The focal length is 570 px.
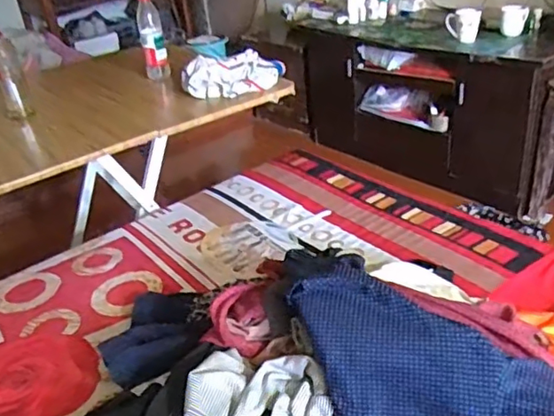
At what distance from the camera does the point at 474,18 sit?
2.251m

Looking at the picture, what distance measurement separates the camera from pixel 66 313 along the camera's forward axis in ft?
3.726

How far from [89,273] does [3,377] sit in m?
0.331

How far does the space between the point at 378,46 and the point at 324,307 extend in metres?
2.128

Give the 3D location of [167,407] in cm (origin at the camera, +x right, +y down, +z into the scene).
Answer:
(-14.4, 26.4, 73.8)

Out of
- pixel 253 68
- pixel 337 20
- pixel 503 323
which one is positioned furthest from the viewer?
pixel 337 20

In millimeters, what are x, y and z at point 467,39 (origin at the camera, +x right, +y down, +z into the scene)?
(728, -642, 2265)

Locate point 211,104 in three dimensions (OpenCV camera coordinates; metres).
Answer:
(-0.173, -0.269, 1.507)

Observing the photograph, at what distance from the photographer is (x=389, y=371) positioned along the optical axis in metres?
0.689

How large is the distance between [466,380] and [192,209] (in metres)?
0.934

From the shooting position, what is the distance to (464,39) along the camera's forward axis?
226.3 cm

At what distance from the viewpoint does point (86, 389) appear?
0.937 meters

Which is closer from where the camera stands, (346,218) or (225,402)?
(225,402)

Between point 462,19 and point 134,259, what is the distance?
1634mm

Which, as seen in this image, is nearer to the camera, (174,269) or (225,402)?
(225,402)

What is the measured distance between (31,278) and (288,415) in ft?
2.639

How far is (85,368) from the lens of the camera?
976mm

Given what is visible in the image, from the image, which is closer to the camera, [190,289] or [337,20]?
[190,289]

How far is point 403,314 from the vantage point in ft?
2.311

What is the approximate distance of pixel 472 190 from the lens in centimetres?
241.0

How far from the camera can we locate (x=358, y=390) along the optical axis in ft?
2.272

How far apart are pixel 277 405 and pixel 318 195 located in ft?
2.650

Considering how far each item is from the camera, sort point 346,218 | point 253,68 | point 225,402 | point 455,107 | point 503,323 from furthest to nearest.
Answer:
point 455,107 > point 253,68 > point 346,218 > point 503,323 > point 225,402
